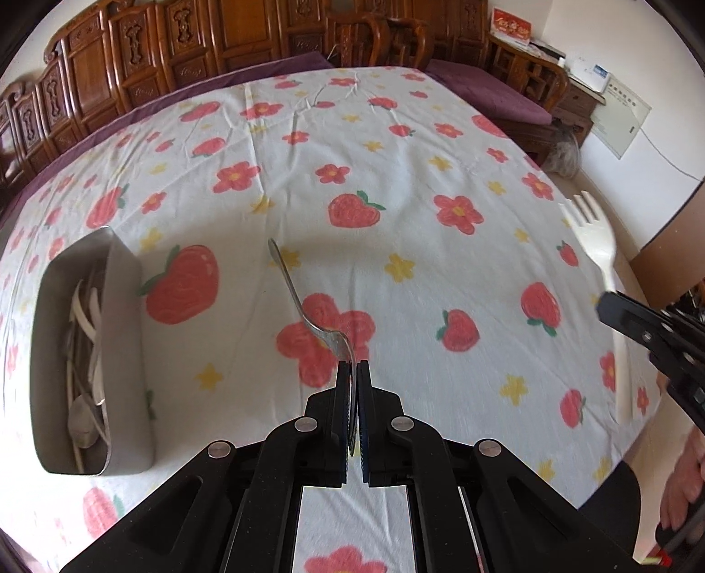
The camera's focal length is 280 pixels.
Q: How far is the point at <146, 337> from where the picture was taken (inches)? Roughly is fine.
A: Roughly 7 inches.
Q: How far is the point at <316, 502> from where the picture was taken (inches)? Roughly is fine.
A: Roughly 6 inches.
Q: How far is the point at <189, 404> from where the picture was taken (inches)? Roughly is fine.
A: Roughly 7 inches.
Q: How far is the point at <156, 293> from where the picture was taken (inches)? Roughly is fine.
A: Roughly 8 inches.
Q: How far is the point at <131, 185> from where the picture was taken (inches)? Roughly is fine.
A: Roughly 11 inches.
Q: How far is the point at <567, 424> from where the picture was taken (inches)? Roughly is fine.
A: Roughly 6 inches.
